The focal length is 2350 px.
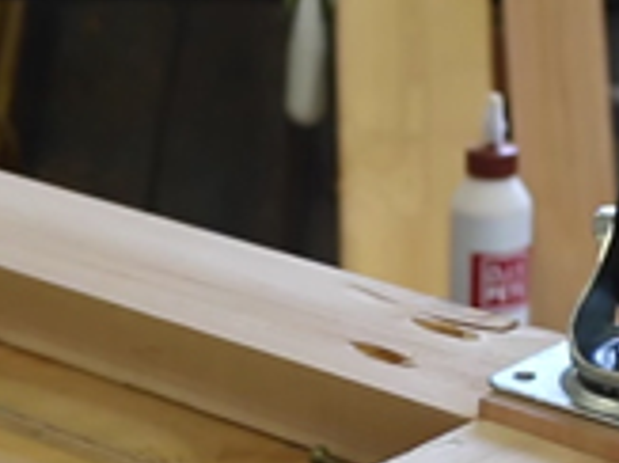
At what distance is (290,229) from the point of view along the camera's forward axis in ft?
9.47

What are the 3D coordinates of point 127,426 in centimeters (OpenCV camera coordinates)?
(-8, 9, 107)

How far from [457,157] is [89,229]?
1107 mm

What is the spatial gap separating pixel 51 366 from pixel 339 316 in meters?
0.15

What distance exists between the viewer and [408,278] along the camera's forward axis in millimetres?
2247

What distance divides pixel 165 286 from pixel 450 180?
1.17 m

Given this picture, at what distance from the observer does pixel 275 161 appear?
353cm

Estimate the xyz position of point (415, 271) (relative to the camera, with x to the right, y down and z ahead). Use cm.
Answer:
(10, 4, 224)

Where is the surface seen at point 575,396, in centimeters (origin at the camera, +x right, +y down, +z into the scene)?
(11, 7, 95)

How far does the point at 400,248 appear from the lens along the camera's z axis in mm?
2258

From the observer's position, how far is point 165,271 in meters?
1.13

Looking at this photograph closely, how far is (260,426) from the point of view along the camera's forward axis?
106 centimetres

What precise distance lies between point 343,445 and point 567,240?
1.29m

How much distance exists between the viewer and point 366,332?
3.49 feet

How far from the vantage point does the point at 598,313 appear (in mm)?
956

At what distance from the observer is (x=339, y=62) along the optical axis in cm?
229
